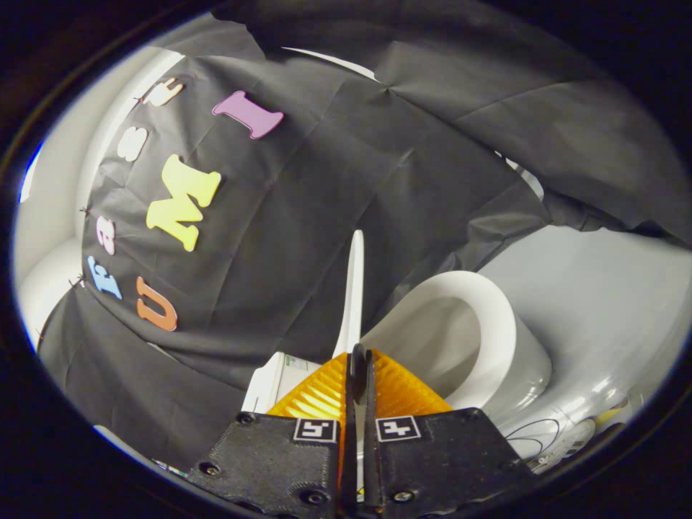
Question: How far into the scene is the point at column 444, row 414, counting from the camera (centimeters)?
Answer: It's about 6.5 cm away.

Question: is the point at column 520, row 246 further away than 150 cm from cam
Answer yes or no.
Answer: no

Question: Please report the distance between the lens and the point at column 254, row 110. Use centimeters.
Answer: About 70.4 cm.

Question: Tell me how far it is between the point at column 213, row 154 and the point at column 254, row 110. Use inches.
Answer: I'd say 10.6 in.

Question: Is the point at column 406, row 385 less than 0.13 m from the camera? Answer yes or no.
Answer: yes

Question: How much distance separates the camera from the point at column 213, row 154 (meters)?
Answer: 0.767 m or so.

